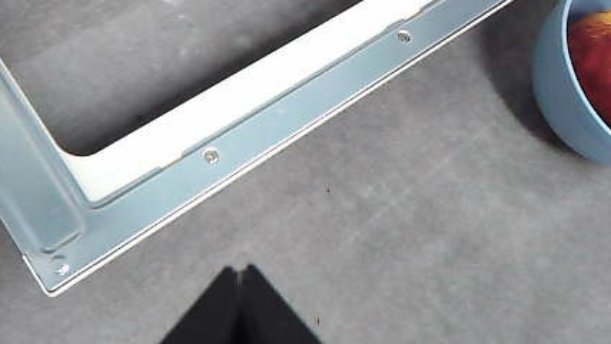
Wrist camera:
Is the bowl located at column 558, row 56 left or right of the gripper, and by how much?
Measured left/right from the fingertips, the bowl located at column 558, row 56 sits 165 mm to the right.

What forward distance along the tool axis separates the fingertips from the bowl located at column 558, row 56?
The bowl located at column 558, row 56 lies ahead of the gripper tips, along the gripper axis, by 229 mm.

